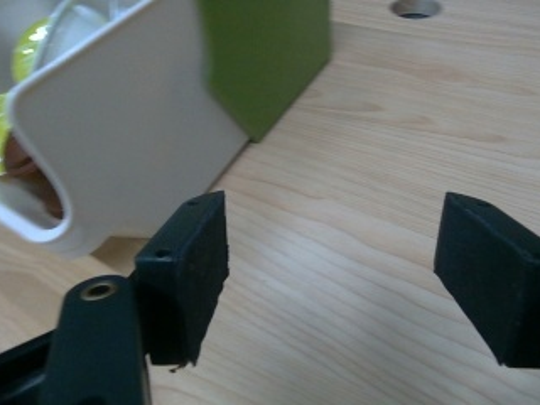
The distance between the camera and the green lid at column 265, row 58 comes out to 229 mm.
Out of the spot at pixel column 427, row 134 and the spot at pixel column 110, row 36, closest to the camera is the spot at pixel column 110, row 36.
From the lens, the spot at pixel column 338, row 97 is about 278 mm away.
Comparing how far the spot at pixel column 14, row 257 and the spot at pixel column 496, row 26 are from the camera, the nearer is the spot at pixel column 14, row 257.
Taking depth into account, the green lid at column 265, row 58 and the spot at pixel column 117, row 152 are 114 mm apart.
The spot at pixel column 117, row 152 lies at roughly 164 mm from the camera.
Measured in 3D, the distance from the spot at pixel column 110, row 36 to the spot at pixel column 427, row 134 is 194 mm.
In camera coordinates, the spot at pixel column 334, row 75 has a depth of 298 mm.
